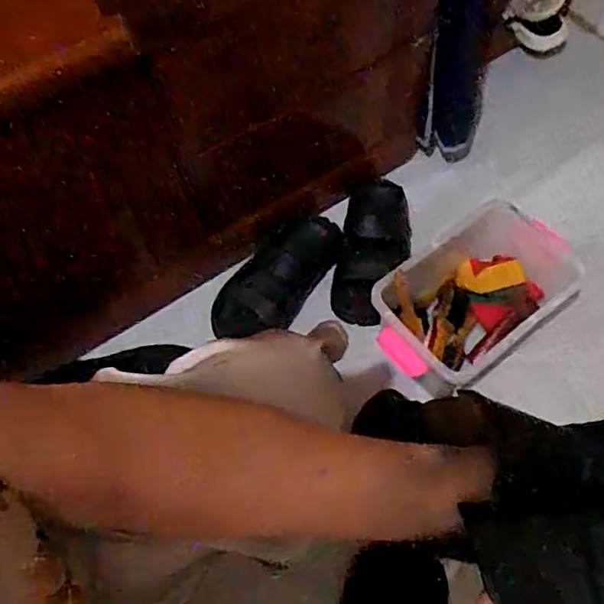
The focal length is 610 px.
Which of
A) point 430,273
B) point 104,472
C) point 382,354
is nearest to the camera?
point 104,472

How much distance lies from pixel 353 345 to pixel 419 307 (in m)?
0.154

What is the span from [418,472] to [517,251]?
71.5 centimetres

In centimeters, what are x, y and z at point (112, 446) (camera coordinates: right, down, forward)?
(-10.9, 8.3, 34.9)

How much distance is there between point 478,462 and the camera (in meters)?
0.364

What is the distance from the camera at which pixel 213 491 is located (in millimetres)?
364

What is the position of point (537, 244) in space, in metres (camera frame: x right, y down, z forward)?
(0.384, -0.094, 0.990)

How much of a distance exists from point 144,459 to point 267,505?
8.0cm

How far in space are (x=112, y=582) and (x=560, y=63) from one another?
1239 millimetres

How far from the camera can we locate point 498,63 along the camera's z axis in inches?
48.03

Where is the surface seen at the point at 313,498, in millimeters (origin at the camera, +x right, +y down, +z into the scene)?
(7, 120, 371)

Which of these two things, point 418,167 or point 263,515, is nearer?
point 263,515

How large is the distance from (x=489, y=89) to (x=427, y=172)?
22.7cm

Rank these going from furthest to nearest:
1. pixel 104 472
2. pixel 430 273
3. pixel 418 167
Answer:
pixel 418 167
pixel 430 273
pixel 104 472

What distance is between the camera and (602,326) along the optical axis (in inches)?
52.07

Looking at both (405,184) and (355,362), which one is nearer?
(355,362)

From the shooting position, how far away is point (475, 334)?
0.945 m

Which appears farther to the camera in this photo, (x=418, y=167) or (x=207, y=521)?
(x=418, y=167)

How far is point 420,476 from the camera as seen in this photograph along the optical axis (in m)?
0.367

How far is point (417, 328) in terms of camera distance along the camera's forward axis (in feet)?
3.179

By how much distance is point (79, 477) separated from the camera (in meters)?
0.340

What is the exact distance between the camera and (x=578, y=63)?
3.963 feet

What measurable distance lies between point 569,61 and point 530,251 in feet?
1.597
